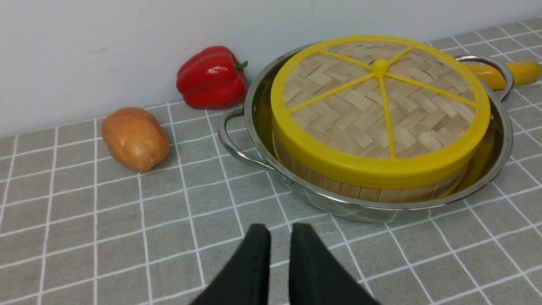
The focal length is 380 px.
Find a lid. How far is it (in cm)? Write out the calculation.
Position in the image: (381, 103)
Edges: (272, 112), (490, 112)
Span in pixels = 490 - 272 = 218 px
Physical span: about 20.2 cm
Depth = focal length * physical span / span in pixels = 380 * 20.2 / 218 = 35.2 cm
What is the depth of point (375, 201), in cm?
34.1
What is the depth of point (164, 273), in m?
0.352
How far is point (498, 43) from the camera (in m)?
0.622
